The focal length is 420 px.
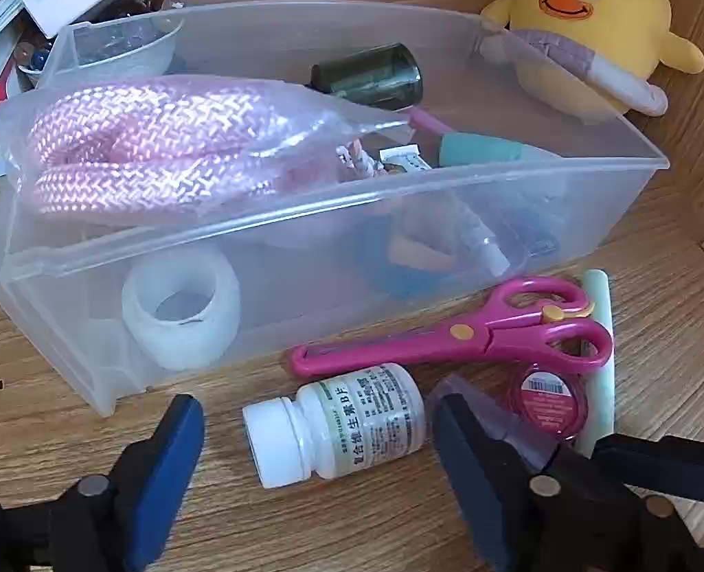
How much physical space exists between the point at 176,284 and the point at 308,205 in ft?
0.115

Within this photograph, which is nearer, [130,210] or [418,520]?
[130,210]

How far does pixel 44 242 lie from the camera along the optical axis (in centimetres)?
6.9

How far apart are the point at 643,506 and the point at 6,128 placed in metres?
0.159

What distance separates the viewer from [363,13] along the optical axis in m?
0.203

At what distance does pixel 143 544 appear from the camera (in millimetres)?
63

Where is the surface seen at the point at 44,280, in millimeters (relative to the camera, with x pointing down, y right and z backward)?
(-1, -60, -67)

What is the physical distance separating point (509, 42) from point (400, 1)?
0.144 metres

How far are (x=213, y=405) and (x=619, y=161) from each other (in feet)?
0.583

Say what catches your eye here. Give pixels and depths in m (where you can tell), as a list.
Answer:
- white pill bottle (340, 426): 0.108 m
- pale green stick (602, 399): 0.143 m
- red round tin (552, 399): 0.143 m
- yellow chick plush (587, 28): 0.245 m
- clear plastic bin (628, 180)

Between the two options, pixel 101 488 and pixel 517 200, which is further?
pixel 517 200

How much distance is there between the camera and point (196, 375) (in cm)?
13.8

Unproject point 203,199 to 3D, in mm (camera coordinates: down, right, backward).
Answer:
(-15, -26, -69)

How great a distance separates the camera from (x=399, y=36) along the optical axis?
8.87 inches

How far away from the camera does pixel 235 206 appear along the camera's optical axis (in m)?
0.078

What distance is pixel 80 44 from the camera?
15.0cm

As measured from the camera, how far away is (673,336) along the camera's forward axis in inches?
7.54

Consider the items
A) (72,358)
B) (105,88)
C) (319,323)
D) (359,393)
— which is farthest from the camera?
(319,323)
